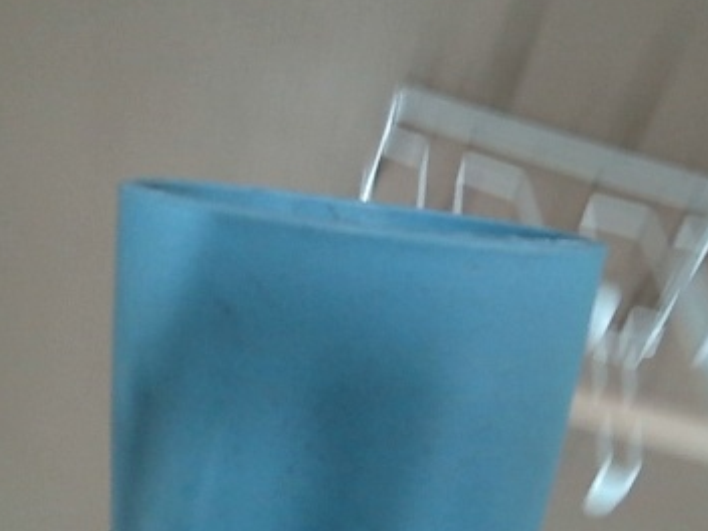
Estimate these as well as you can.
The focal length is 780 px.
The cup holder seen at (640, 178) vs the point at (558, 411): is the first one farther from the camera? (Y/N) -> Y
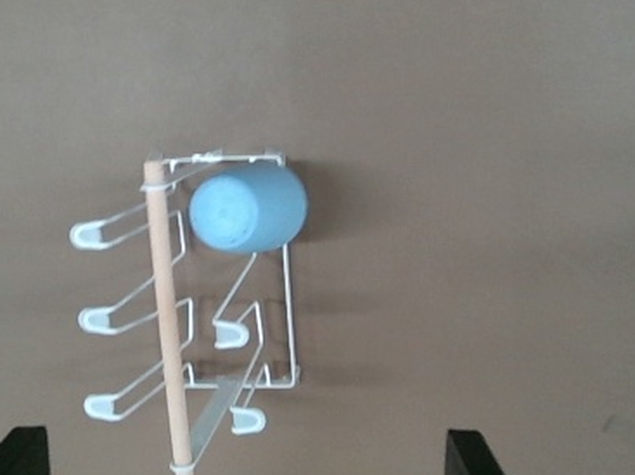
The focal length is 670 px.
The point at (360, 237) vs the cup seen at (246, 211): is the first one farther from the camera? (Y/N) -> Y
